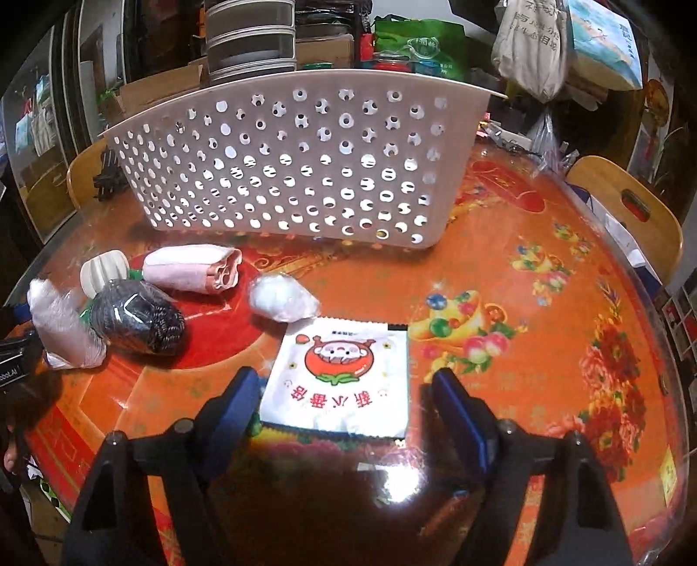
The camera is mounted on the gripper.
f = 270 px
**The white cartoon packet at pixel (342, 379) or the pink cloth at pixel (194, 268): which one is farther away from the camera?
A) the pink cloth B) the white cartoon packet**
A)

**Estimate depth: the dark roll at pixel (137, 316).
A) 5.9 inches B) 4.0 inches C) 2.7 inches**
B)

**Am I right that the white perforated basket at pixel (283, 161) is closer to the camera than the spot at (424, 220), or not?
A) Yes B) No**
A)

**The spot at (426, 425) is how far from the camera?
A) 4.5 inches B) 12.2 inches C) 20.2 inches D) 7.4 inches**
A)

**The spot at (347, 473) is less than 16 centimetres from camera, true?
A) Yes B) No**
A)

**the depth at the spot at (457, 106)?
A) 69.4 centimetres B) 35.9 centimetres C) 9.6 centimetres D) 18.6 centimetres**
C)

